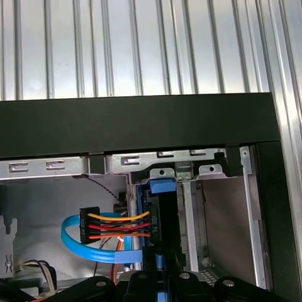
### The disk at (161, 221) or the spot at (226, 34), farther from camera?
the spot at (226, 34)

### Next, the distance between the disk at (161, 221) and the spot at (191, 292).
approximately 77 millimeters

### What distance separates the spot at (231, 140) from the camera?
approximately 167 millimeters

### What's the straight distance from the spot at (276, 176) over to the spot at (146, 90)?
approximately 228 millimeters

### How far off is the spot at (51, 73) from whoever took this picture?
approximately 334 millimeters

### Of the spot at (276, 176) and the spot at (146, 90), which is a longer way from the camera?
the spot at (146, 90)

### From the spot at (51, 73), how far is the spot at (76, 29)?
approximately 72 millimeters

